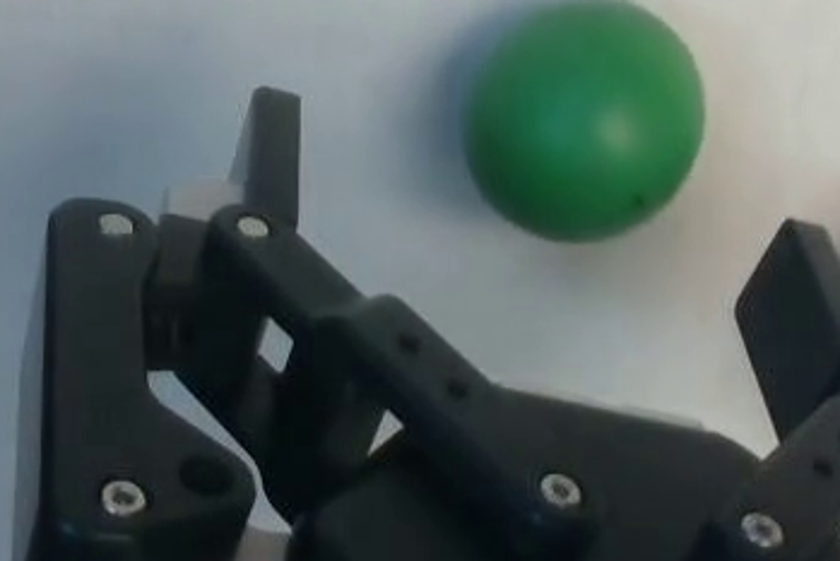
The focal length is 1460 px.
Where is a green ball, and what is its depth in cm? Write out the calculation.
Position in the image: (583, 116)
Opposite edges: (498, 209), (673, 34)
Size in pixels = √((673 − 498)² + (209 − 34)²) = 247 px
True size ≈ 4.3 cm
Depth = focal length × true size ÷ size in pixels = 1460 × 4.3 ÷ 247 = 25.4 cm
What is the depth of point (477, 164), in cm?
26.7
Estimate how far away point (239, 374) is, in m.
0.19
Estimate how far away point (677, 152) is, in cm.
25.4
